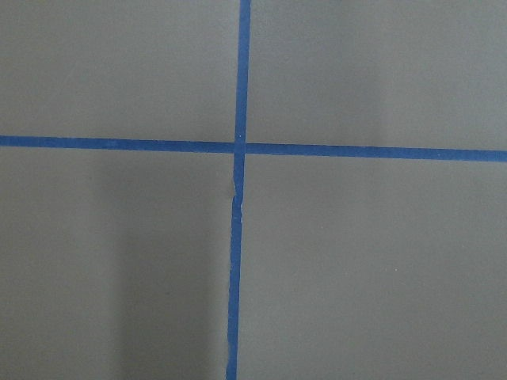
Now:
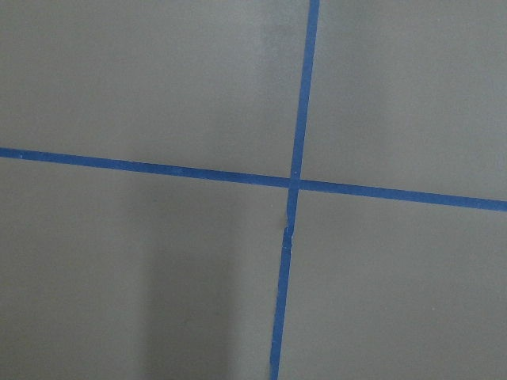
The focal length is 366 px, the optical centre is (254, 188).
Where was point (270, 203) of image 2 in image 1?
[215, 171]
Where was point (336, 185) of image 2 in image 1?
[284, 146]
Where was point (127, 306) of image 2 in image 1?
[72, 293]
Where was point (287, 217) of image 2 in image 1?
[235, 184]
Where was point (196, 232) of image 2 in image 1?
[139, 208]
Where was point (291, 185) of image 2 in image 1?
[236, 150]
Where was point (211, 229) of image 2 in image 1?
[154, 205]
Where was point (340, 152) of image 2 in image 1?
[286, 110]
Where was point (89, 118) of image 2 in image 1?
[12, 94]
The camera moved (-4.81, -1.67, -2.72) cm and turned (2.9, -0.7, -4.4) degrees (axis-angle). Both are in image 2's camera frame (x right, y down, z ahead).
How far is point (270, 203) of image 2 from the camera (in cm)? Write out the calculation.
Same point in image 1: (215, 171)
Lens distortion: small
Without the rotation = (215, 171) rotated by (-2.9, 0.7, 4.4) degrees = (220, 187)
Disparity in x = 220 - 270 = -50 px
Pixels from centre = 220 - 254 = -34 px
Depth = (focal length * move right - pixels from centre * move ahead) / disparity = (366 * (-4.81) - (-34) * (-2.72)) / (-50) = (-1760.46 - 92.48) / (-50) = -1852.94 / (-50) = 37.1 cm
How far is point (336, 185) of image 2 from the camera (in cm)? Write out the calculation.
Same point in image 1: (284, 146)
Lens distortion: small
Without the rotation = (284, 146) rotated by (-2.9, 0.7, 4.4) degrees = (291, 167)
Disparity in x = 291 - 336 = -45 px
Pixels from centre = 291 - 254 = 37 px
Depth = (focal length * move right - pixels from centre * move ahead) / disparity = (366 * (-4.81) - 37 * (-2.72)) / (-45) = (-1760.46 - (-100.64)) / (-45) = -1659.82 / (-45) = 36.9 cm
